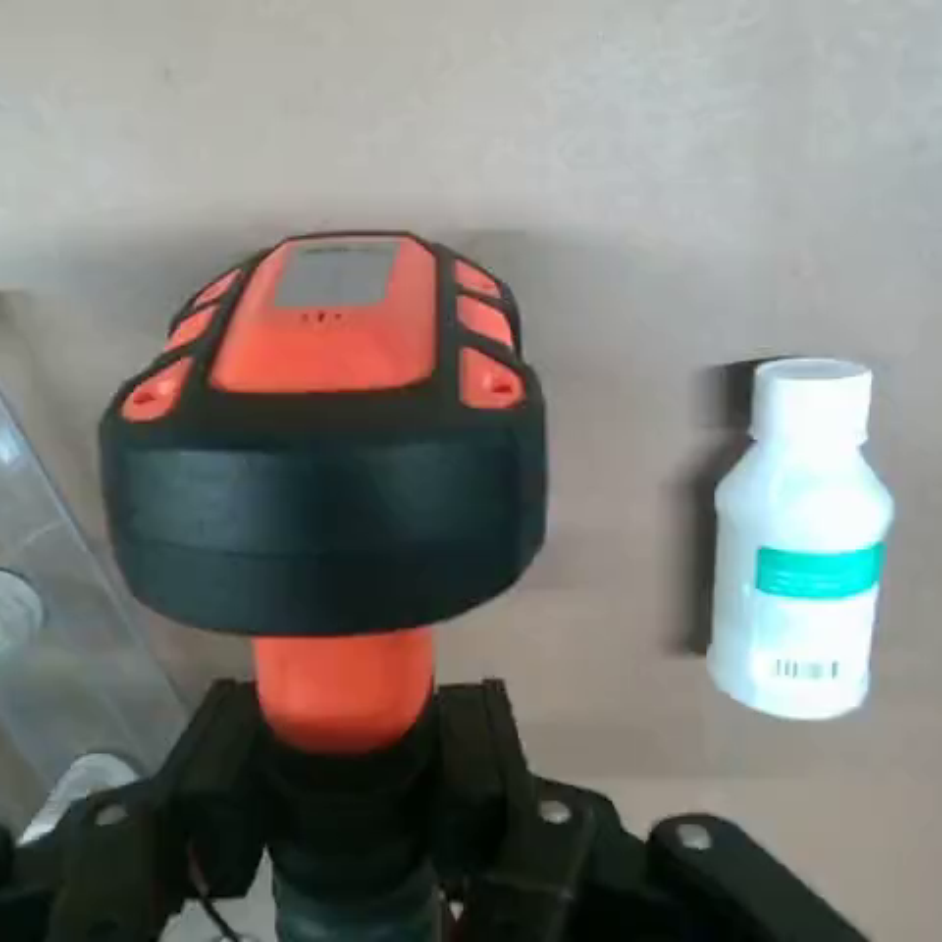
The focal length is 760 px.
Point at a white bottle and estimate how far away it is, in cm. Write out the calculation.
Location: (801, 534)
Edges: (793, 719), (811, 360)
Size in pixels = √((811 - 793)² + (719 - 360)²) = 359 px
Actual size ≈ 10.2 cm
Distance from the camera = focal length × actual size / size in pixels = 760 × 10.2 / 359 = 21.6 cm
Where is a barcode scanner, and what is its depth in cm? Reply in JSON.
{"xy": [326, 444], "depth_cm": 8.1}
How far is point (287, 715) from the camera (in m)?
0.113
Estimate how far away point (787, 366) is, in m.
0.212
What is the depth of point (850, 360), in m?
0.225
